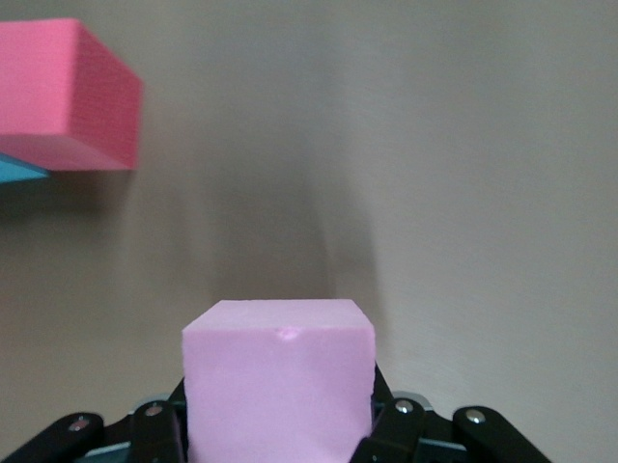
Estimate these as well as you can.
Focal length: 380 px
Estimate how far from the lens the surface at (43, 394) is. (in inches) 8.8 in.
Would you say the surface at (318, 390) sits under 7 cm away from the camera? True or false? false
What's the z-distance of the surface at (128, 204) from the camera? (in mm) It's roughly 233 mm from the lens.
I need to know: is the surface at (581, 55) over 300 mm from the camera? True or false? false
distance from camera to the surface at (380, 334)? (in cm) Depth: 21.0 cm.
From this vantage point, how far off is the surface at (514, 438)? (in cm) Looks like 9.6 cm.
